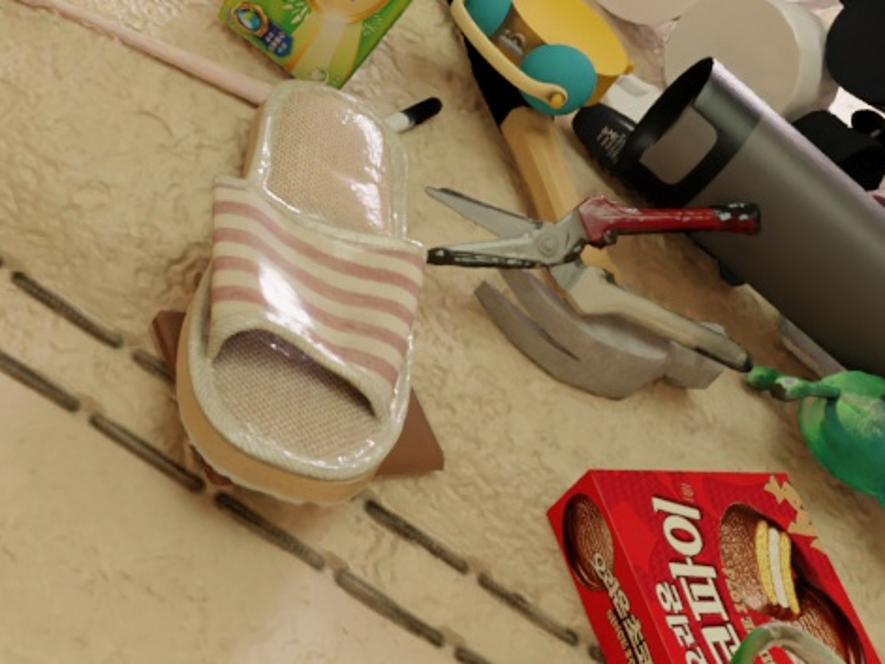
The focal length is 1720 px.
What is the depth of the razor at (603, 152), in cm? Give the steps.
Edges: (605, 106), (720, 277)
True size parallel to the image plane ≈ 12.2 cm
Size in pixels = sqrt((720 - 605)^2 + (277 - 106)^2) = 206 px
Distance from the camera = focal length * true size / size in pixels = 1720 * 12.2 / 206 = 101.9 cm
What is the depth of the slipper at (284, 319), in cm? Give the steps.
Edges: (311, 81), (287, 502)
True size parallel to the image plane ≈ 18.9 cm
Size in pixels = sqrt((311 - 287)^2 + (502 - 81)^2) = 422 px
Distance from the camera = focal length * true size / size in pixels = 1720 * 18.9 / 422 = 77.0 cm
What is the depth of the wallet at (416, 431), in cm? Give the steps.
Edges: (159, 352), (444, 452)
True size parallel to the image plane ≈ 13.2 cm
Size in pixels = sqrt((444 - 159)^2 + (452 - 352)^2) = 302 px
Distance from the camera = focal length * true size / size in pixels = 1720 * 13.2 / 302 = 75.2 cm
